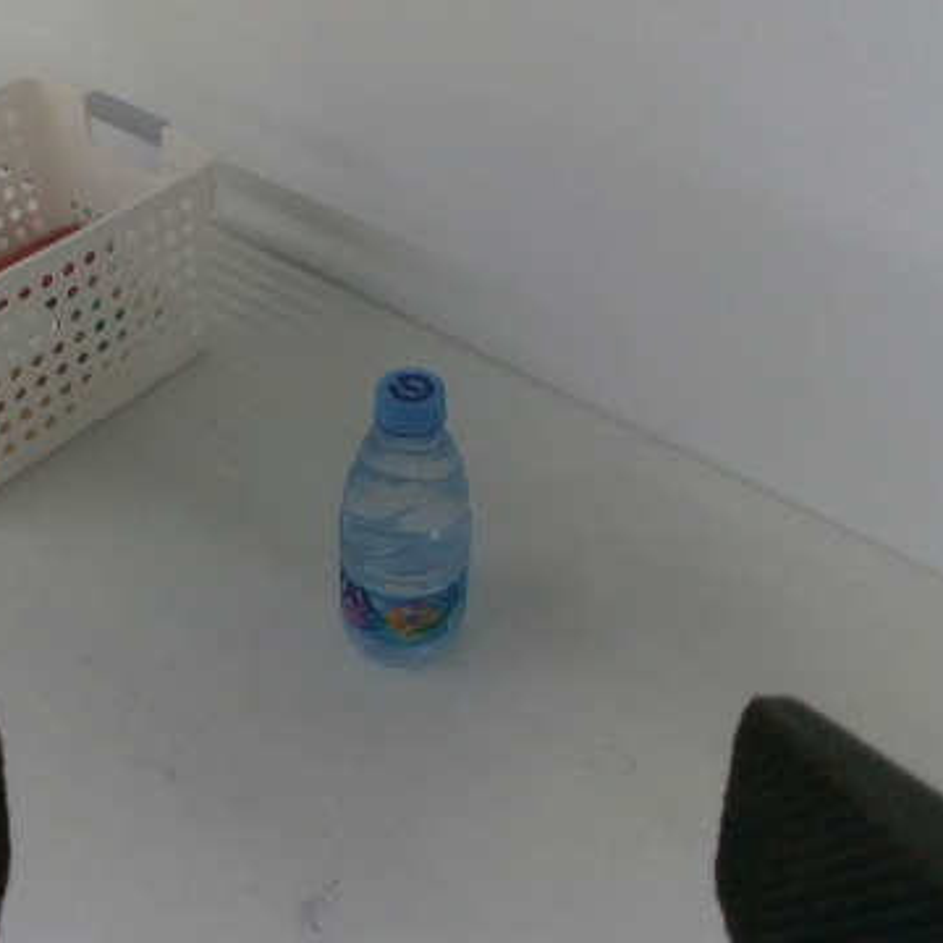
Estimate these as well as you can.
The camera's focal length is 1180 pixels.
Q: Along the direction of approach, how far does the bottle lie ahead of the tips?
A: 38.6 cm
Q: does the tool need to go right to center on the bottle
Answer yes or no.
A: yes
